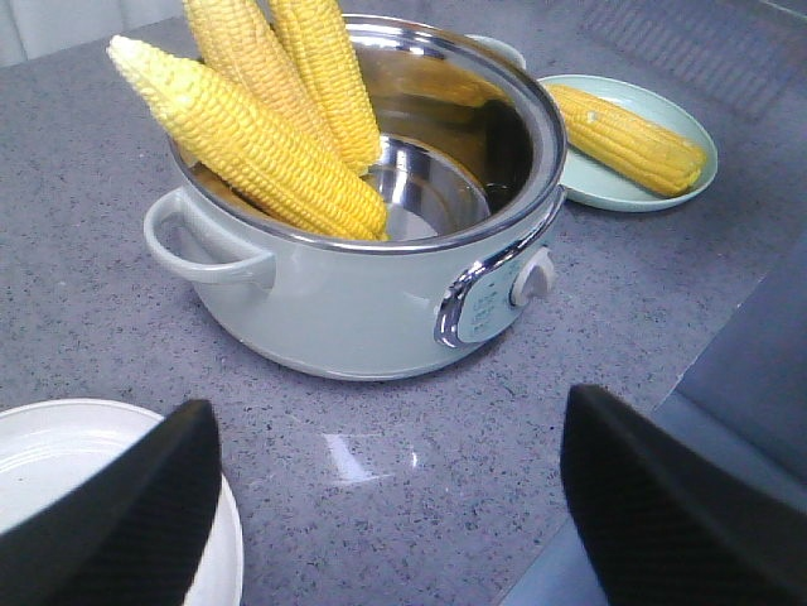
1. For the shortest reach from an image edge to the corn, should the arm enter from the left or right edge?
left
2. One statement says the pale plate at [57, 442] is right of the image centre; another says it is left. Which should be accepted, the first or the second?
the second
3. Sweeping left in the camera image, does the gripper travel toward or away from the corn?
toward
